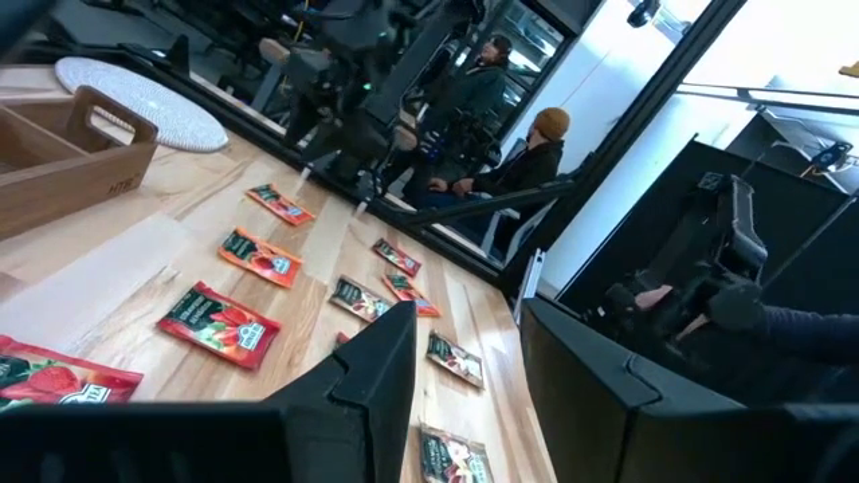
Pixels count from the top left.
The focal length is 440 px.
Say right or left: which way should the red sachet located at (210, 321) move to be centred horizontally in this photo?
Right
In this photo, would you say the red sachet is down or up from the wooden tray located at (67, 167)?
Down
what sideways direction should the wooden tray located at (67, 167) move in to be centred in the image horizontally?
Right
